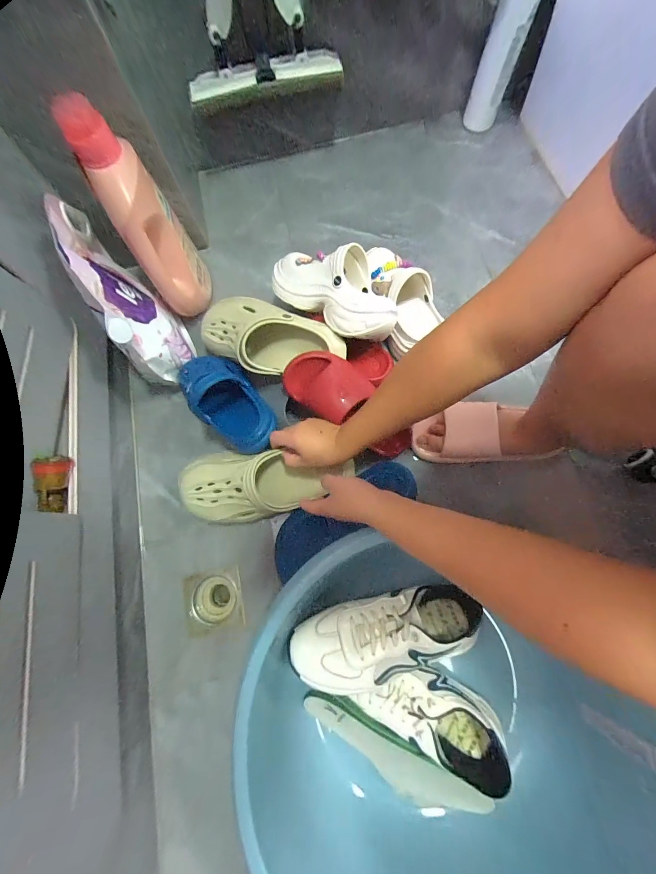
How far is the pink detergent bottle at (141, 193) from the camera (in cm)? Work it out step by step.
Opposite edges: (64, 93), (203, 313)
Actual size ≈ 44.5 cm
Size in pixels = √((203 − 64)² + (313 − 93)²) = 260 px
Focal length ≈ 320 px
Depth = focal length × actual size ÷ size in pixels = 320 × 44.5 ÷ 260 = 54.8 cm
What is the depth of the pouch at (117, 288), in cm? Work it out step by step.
Opposite edges: (44, 194), (193, 358)
Actual size ≈ 38.8 cm
Size in pixels = √((193 − 44)² + (358 − 194)²) = 222 px
Depth = focal length × actual size ÷ size in pixels = 320 × 38.8 ÷ 222 = 55.9 cm
